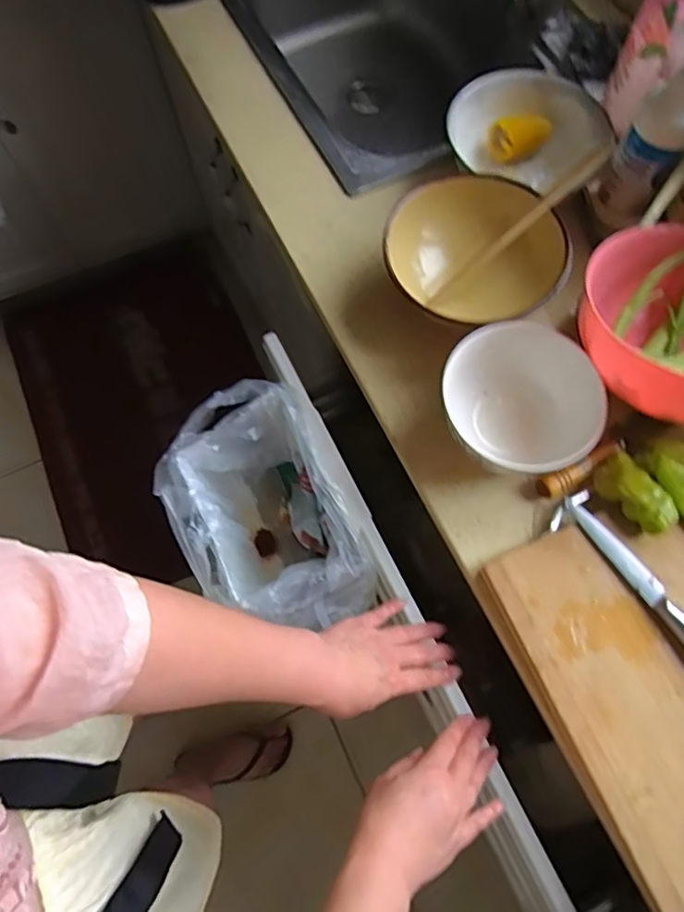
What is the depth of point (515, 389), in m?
0.512
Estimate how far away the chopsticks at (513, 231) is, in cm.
59.0
